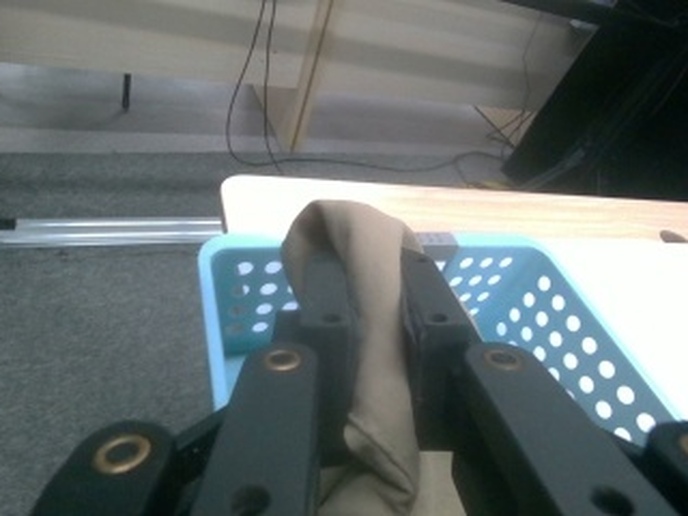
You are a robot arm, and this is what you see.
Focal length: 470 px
From the camera's point of view, is the point at (340, 454) or the point at (652, 91) farther away? Use a full sentence.
Comparing the point at (652, 91) with the point at (340, 454), the object at greater depth is the point at (652, 91).
Depth to the point at (314, 91), please. Tell me briefly.
The point at (314, 91) is at a depth of 1.50 m.
The point at (383, 52) closer than the point at (502, 308)? (Y/N)
N
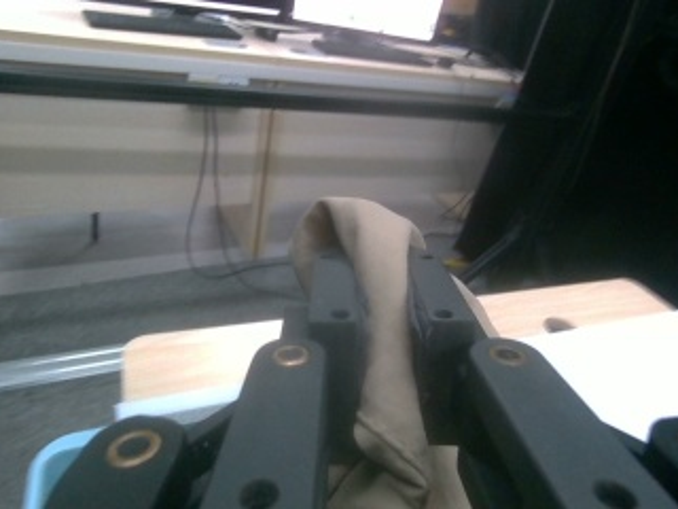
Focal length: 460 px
From the camera's point of view, is the point at (13, 427) or the point at (424, 206) farther away? Use a full sentence.
Comparing the point at (424, 206) with the point at (13, 427), the object at greater depth is the point at (424, 206).
Depth to the point at (617, 244), please. Tell me briefly.
The point at (617, 244) is at a depth of 1.45 m.
The point at (365, 325) closer than the point at (649, 198)? (Y/N)
Y
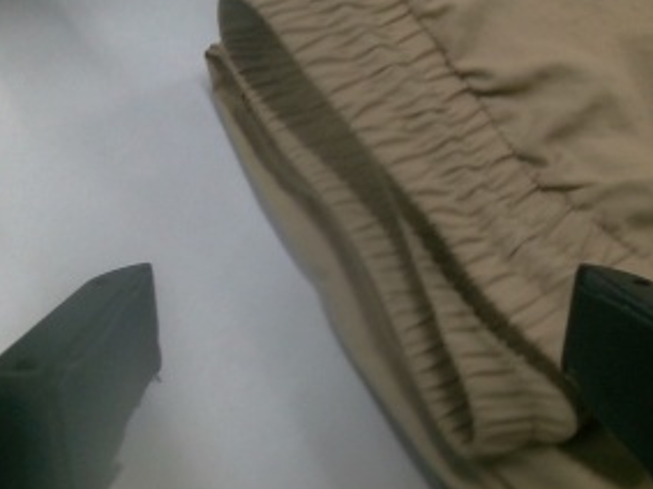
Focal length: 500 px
From the camera's point of view, is the point at (444, 439) or the point at (626, 298) farther away? Use a full sentence.
Comparing the point at (626, 298) with the point at (444, 439), the object at greater depth is the point at (444, 439).
Depth to the point at (79, 277), please. Tell me briefly.
The point at (79, 277) is at a depth of 0.16 m.
The point at (478, 448) closer than the point at (474, 231)? (Y/N)
Y
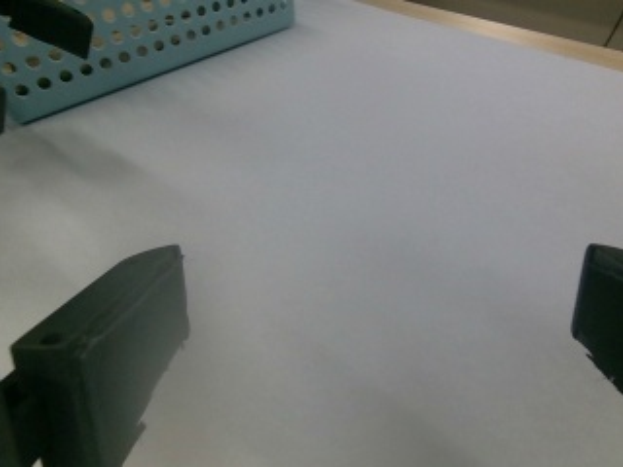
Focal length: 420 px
From the camera's point of view, is the point at (618, 232) or the point at (546, 45) farther away? Use a full sentence.
Comparing the point at (546, 45) with the point at (618, 232), the object at greater depth is the point at (546, 45).
Depth to the point at (351, 72), please. Tell me briefly.
The point at (351, 72) is at a depth of 0.35 m.
The point at (437, 238) closer than the point at (444, 384)? (Y/N)
N
